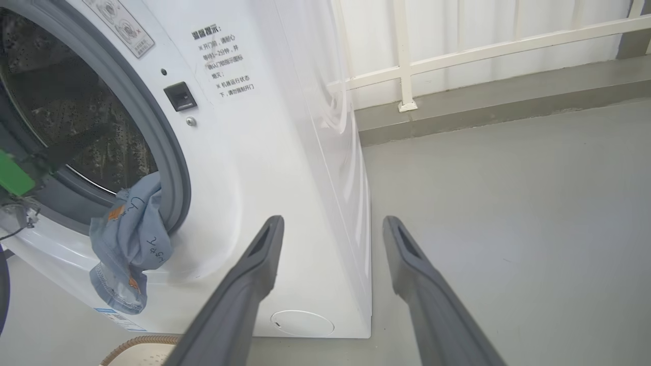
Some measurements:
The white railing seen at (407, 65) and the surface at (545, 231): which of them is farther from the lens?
white railing seen at (407, 65)
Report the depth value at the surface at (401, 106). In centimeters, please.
91.0
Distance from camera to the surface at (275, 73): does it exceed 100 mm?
Yep.
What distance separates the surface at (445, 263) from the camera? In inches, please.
19.3
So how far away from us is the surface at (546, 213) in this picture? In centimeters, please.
50.9
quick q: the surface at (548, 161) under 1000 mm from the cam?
Yep.
